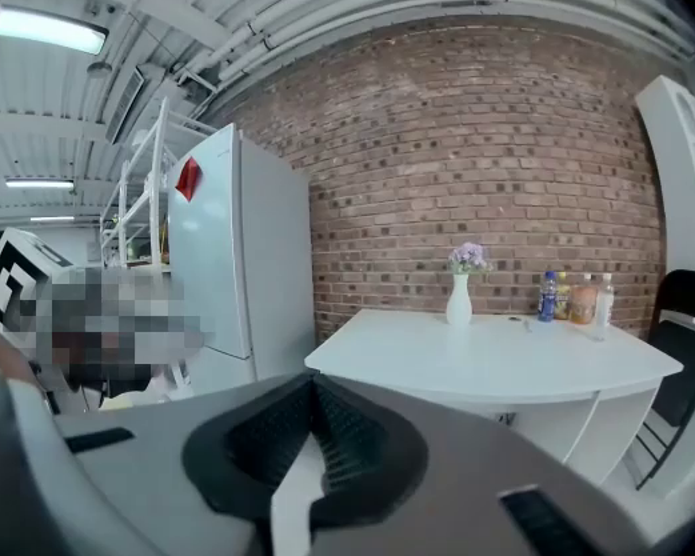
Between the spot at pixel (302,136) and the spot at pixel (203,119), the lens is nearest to the spot at pixel (302,136).
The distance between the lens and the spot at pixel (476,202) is eight hundred forty-four millimetres.
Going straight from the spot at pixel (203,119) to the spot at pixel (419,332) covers two thousand five hundred sixty-six millimetres.
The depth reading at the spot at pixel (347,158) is one thousand twenty-two millimetres.
